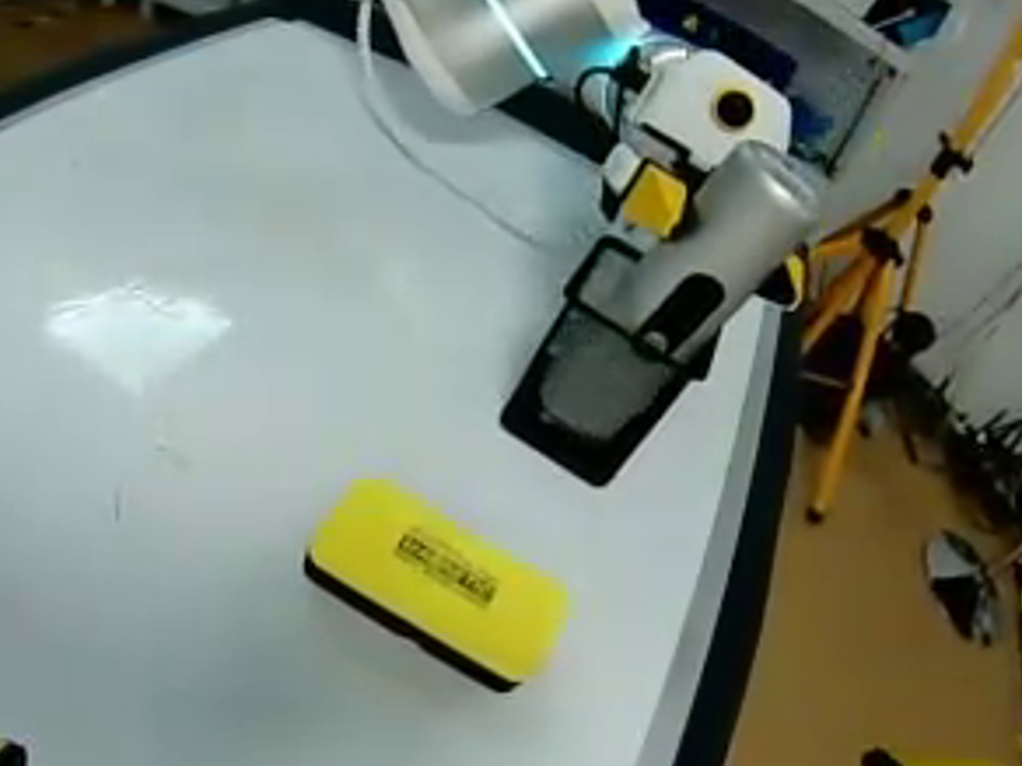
Longest side of the eraser — how long? [mm] Leave out the unit. 109
Find the distance between the holder and the camera. [mm] Leave out the unit. 356
Say the depth of the eraser. [mm] Leave out the unit. 302
